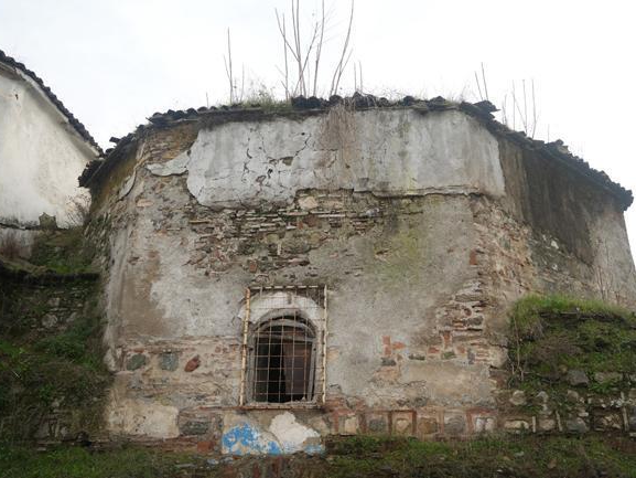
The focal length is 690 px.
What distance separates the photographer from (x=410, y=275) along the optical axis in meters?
7.88

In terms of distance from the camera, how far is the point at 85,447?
7.47 metres

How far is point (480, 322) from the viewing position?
24.9 feet

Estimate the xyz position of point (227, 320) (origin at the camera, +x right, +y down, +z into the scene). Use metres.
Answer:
(-1.03, 0.93, 7.93)

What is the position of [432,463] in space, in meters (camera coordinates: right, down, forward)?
(1.11, 2.17, 6.72)

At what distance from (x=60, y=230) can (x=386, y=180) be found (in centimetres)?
536

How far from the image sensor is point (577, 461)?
21.8 feet

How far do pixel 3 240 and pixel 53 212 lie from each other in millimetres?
1852

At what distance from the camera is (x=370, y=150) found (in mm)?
8587

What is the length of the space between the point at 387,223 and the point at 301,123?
177cm

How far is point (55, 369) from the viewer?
26.1 ft

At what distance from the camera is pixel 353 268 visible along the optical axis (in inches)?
314

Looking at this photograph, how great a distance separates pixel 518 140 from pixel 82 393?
20.6 feet

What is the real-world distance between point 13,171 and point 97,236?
2853 millimetres

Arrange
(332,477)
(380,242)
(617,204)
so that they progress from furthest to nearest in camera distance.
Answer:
1. (617,204)
2. (380,242)
3. (332,477)

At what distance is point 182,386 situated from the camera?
7698 mm

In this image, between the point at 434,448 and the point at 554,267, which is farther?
the point at 554,267

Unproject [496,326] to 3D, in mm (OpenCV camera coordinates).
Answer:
(1976, 963, 7664)

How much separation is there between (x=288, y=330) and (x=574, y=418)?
3.18 metres

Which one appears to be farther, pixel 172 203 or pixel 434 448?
pixel 172 203

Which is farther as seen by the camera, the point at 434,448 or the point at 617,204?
the point at 617,204

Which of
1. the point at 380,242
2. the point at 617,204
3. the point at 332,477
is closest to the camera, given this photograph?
the point at 332,477

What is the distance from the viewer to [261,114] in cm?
893
